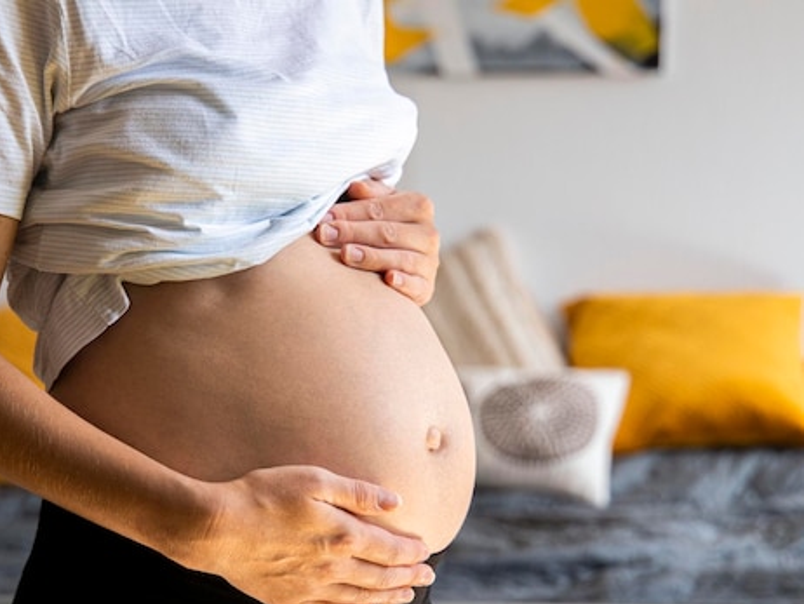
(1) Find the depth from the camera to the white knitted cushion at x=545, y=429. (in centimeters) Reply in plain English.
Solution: Relative to the camera, the white knitted cushion at x=545, y=429 sits at a depth of 398.3 centimeters.
